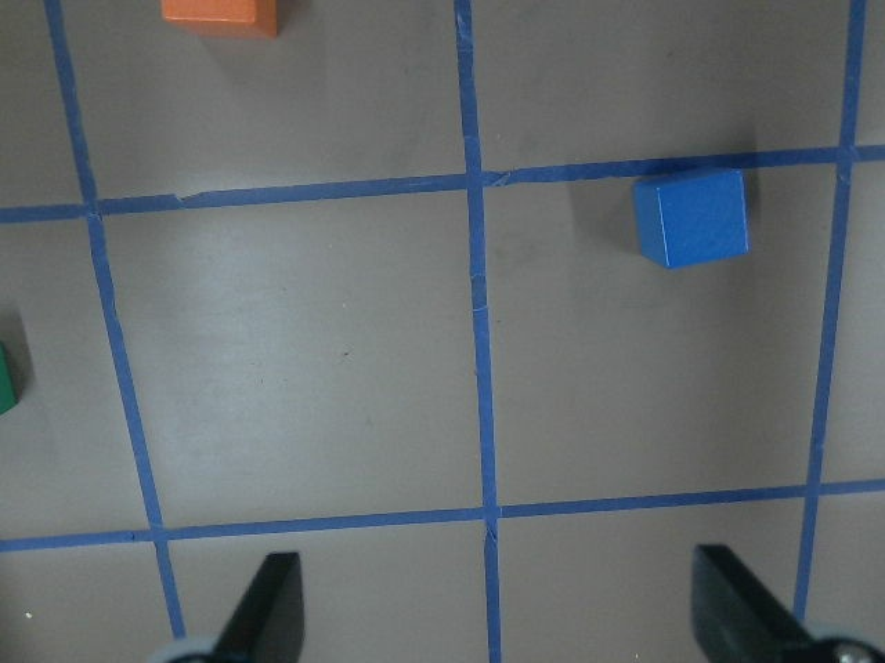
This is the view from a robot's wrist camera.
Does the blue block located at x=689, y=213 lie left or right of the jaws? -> right
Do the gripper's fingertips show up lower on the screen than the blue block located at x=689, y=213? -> yes
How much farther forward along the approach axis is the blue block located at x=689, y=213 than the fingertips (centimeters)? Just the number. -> 21.9
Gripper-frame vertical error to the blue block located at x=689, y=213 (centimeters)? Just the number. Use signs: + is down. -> -10.2
